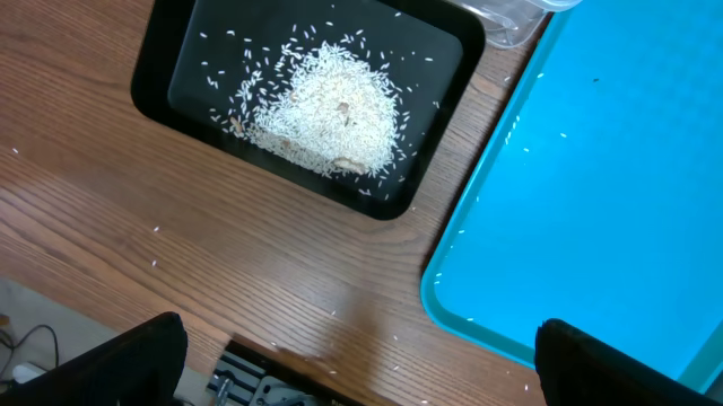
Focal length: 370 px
**dist the point at (661, 204) to the teal tray at pixel (611, 169)?**
5.9cm

**dist the black tray at pixel (158, 68) to the wooden table at pixel (226, 259)?**
19.7cm

**dist the point at (400, 99) to the point at (411, 315)?**
21.8cm

**dist the point at (301, 386) to the point at (78, 282)?**
27.3cm

